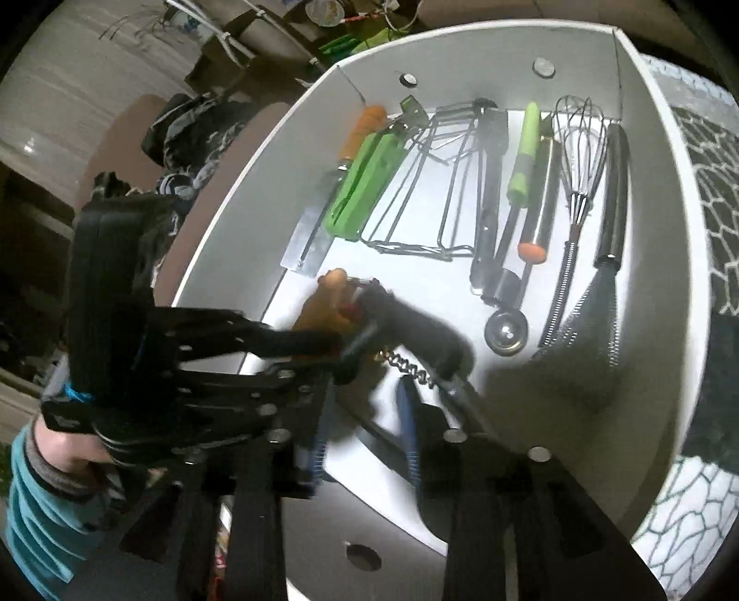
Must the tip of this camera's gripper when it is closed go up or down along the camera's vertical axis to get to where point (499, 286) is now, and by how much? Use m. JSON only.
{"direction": "up", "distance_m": 0.049}

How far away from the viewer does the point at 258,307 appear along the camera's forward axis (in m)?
0.286

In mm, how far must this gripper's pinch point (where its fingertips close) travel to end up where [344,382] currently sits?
53

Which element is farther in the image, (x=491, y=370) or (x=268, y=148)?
(x=268, y=148)

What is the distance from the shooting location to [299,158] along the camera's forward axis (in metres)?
0.266

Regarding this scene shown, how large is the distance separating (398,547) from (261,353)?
6.53 inches

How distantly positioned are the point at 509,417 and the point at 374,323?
0.102m

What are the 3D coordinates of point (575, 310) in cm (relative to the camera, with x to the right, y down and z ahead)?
(12.5, 0.2, 13.4)

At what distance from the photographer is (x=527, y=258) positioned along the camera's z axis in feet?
0.514

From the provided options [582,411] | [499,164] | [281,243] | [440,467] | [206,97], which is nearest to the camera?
[440,467]

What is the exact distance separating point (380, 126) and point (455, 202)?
0.521ft

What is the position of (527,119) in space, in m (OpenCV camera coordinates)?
(0.141, -0.160, 0.175)

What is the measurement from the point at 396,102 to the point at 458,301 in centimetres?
25.8

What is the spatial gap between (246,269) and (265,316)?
0.187 ft

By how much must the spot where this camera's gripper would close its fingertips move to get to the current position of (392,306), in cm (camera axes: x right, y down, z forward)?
(1.7, -3.6, 5.0)

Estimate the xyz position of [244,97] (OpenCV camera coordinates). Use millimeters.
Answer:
(-387, -681, 681)

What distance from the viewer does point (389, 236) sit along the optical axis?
0.804 ft

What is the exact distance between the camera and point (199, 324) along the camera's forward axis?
0.535ft

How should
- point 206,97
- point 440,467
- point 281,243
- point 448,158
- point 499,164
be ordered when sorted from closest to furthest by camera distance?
point 440,467, point 499,164, point 448,158, point 281,243, point 206,97

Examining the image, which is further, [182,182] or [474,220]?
[182,182]

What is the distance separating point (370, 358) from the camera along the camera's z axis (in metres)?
0.209

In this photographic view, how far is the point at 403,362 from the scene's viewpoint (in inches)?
7.59

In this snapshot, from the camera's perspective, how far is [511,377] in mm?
151

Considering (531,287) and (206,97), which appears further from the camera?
(206,97)

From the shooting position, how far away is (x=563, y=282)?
14.4cm

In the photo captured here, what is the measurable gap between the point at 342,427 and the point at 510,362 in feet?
0.426

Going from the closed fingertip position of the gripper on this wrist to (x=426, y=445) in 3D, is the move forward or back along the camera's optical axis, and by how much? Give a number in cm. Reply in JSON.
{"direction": "back", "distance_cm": 5.4}
